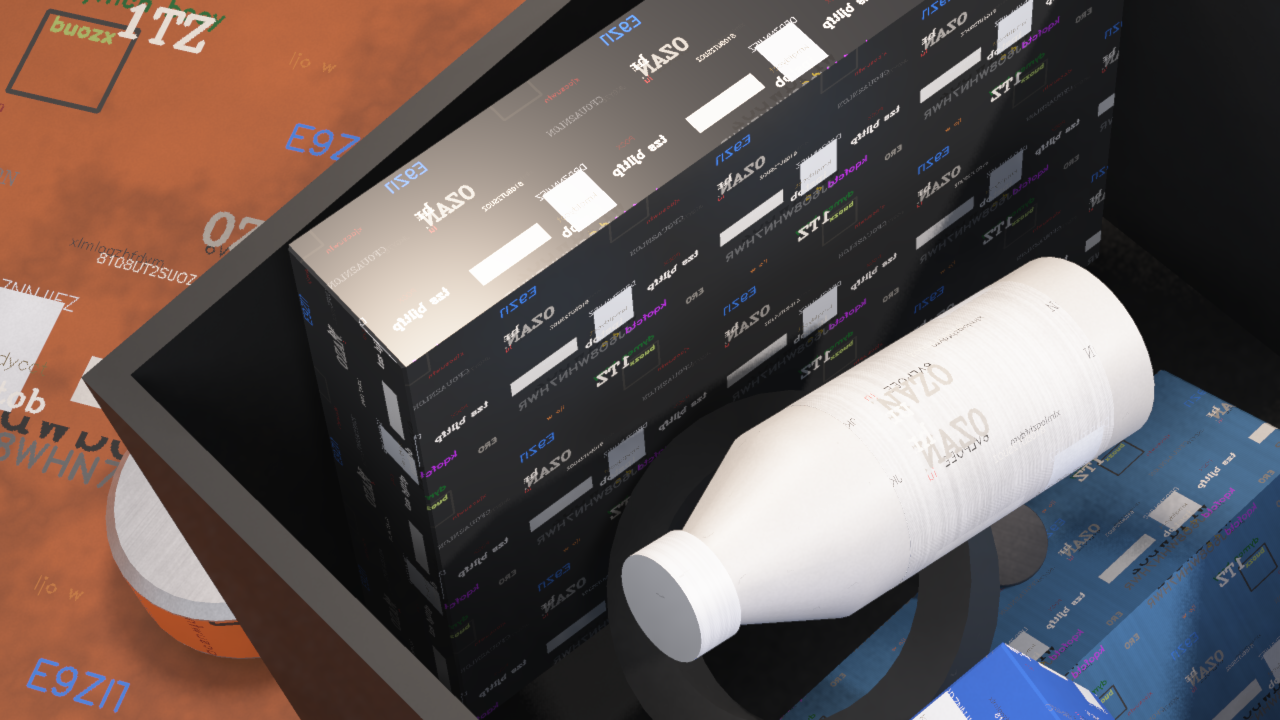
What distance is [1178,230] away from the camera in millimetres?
1173

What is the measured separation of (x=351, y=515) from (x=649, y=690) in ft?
0.315

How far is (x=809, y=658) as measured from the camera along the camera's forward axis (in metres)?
1.160

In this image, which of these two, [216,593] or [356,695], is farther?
[216,593]

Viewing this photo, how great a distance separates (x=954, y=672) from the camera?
3.343ft

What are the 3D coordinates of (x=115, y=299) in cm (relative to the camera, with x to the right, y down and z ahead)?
(-17.3, -2.0, 127.8)

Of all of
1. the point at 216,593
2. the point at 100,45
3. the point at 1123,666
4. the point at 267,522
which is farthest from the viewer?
the point at 100,45

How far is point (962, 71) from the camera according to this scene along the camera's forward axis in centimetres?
103.3

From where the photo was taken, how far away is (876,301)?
1093mm

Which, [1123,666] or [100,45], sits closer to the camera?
[1123,666]

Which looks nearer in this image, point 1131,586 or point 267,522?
point 267,522

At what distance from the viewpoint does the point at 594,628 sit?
3.650 feet

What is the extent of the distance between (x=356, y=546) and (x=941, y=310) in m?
0.185

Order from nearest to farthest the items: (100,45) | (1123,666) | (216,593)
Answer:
(1123,666) → (216,593) → (100,45)

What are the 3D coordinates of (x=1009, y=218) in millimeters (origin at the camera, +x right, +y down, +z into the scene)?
(106, -41, 1115)

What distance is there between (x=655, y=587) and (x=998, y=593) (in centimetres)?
12.7

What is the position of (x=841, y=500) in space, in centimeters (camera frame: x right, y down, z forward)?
(5.0, 3.5, 95.1)

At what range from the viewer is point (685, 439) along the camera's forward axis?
1056mm

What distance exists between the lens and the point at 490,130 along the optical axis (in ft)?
3.201

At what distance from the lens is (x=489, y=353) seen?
96.2 centimetres

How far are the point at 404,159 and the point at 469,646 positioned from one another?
14.0cm

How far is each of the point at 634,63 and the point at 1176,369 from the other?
271 mm

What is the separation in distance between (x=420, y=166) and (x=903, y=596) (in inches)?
10.39
